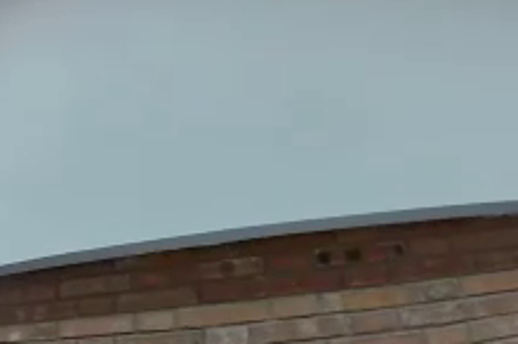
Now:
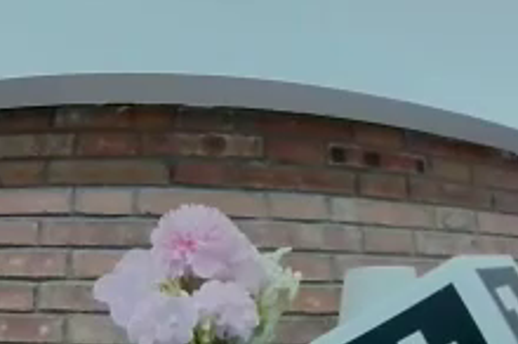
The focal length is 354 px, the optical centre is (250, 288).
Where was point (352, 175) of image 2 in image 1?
[337, 272]
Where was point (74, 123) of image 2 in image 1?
[128, 266]
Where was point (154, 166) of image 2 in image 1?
[186, 291]
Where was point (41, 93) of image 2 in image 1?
[100, 254]
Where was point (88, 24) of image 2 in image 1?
[121, 205]
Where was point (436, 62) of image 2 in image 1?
[386, 168]
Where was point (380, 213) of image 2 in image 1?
[364, 299]
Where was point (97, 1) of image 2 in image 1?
[124, 184]
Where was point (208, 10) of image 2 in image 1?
[199, 178]
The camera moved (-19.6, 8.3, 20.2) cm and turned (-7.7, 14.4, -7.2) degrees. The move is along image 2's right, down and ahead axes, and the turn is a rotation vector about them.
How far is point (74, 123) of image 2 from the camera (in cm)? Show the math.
In image 1: (128, 266)
Lens distortion: too large to triangulate
Depth by eye ≈ 60.5 cm
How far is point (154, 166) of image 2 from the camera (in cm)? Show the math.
In image 1: (186, 291)
Lens distortion: too large to triangulate
Depth by eye ≈ 62.2 cm
